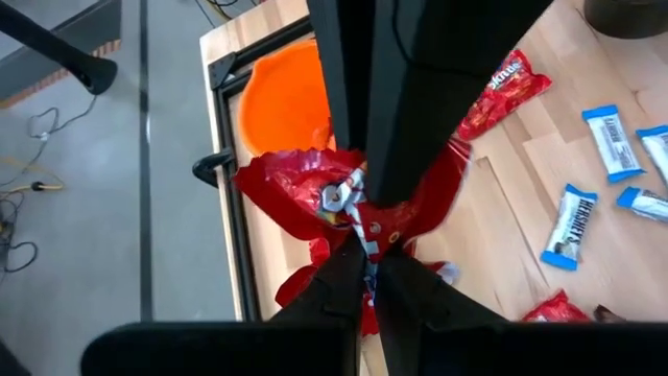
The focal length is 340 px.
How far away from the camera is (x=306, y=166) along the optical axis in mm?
94

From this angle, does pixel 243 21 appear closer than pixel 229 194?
No

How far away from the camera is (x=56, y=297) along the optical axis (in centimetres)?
186.0

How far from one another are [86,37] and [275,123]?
3.08 m

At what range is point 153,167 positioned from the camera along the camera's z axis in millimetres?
1886

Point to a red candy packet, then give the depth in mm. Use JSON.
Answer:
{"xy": [303, 188], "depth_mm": 95}

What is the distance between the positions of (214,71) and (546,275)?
617 mm

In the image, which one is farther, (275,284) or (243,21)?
(243,21)

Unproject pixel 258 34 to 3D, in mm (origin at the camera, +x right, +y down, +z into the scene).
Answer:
(-151, -300, 645)

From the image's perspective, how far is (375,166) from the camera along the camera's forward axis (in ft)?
0.27

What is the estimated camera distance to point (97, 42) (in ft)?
8.34

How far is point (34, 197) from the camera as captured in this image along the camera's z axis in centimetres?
220.7

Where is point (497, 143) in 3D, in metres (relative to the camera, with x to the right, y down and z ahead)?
(0.207, -0.062, 0.436)

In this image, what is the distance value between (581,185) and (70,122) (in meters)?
2.94

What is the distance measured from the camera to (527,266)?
384mm

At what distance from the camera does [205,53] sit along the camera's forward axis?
2.242 ft

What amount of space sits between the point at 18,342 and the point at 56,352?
1.103ft

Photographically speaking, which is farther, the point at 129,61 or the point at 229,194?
the point at 129,61
